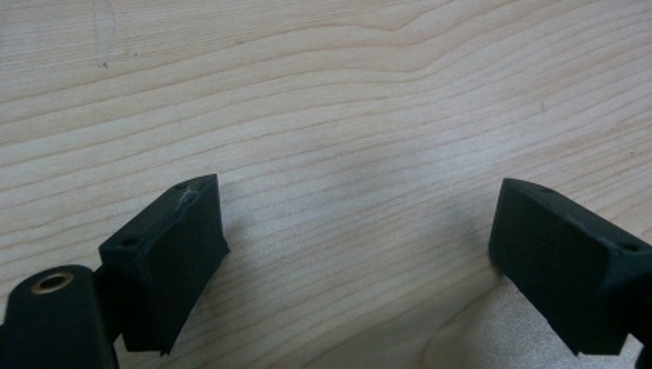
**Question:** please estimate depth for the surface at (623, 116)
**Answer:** 123 millimeters

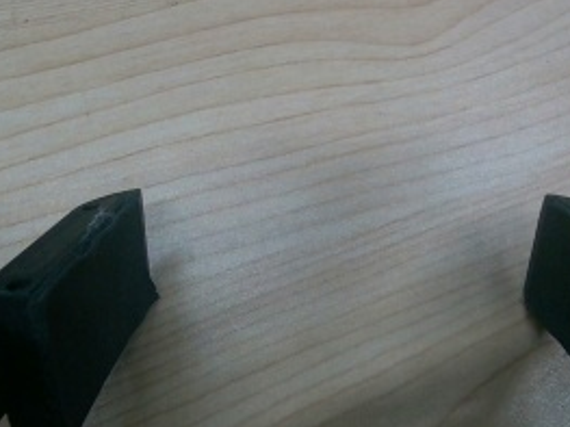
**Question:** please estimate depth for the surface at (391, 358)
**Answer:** 95 millimeters

